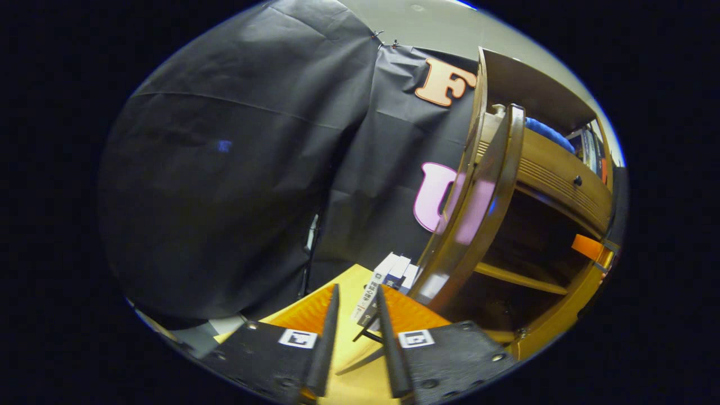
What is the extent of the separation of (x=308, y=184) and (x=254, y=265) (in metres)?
0.367

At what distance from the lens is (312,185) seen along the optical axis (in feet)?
1.664

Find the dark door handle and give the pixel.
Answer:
[368, 332]

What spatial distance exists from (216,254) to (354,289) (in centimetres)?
50.9

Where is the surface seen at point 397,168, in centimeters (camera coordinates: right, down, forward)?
(13.9, -15.0, 63.1)

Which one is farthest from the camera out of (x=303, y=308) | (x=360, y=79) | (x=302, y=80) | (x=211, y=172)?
(x=360, y=79)

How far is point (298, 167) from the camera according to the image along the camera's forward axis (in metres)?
0.434

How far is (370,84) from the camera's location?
549mm

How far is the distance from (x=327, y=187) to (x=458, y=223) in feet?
1.443

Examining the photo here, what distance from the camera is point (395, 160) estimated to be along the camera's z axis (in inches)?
24.41

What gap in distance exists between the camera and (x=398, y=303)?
101 millimetres

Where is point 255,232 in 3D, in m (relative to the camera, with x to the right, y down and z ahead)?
(-0.291, 0.087, 0.443)

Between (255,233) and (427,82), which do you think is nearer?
(255,233)

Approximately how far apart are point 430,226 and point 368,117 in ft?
1.704

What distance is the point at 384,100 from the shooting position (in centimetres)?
57.9

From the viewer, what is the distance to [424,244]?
0.676 meters

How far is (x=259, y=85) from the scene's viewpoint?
0.833 ft

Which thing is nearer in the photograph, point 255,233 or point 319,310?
point 319,310
